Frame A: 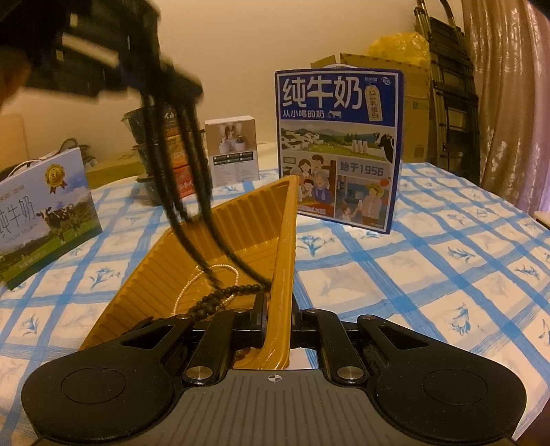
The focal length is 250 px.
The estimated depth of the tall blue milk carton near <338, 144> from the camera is forty centimetres.
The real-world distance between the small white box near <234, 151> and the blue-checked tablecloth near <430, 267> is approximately fifty-four centimetres.
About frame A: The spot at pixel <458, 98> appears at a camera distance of one hundred twelve centimetres.
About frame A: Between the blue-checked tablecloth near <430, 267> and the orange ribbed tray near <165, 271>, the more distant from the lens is the blue-checked tablecloth.
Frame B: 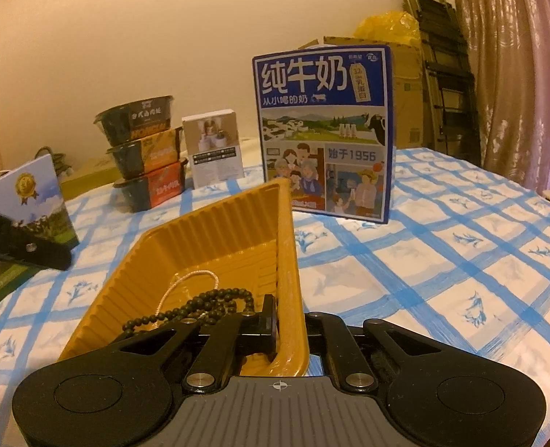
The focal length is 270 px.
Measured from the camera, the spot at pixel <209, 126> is sixty-two centimetres away.
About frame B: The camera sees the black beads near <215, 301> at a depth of twenty-three centimetres.
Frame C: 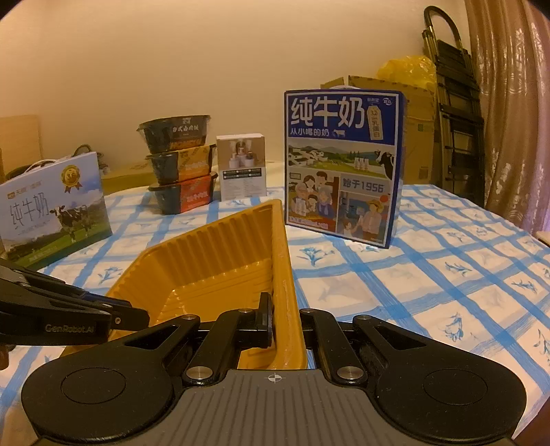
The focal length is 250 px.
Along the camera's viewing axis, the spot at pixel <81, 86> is ninety centimetres out.
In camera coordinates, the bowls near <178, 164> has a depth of sixty centimetres.
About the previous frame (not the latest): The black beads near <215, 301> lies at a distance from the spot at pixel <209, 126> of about fifty-one centimetres.
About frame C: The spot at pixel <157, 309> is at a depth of twenty-six centimetres.
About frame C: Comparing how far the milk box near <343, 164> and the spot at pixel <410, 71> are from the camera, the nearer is the milk box near <343, 164>.
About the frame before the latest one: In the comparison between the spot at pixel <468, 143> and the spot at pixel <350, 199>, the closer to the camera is the spot at pixel <350, 199>.
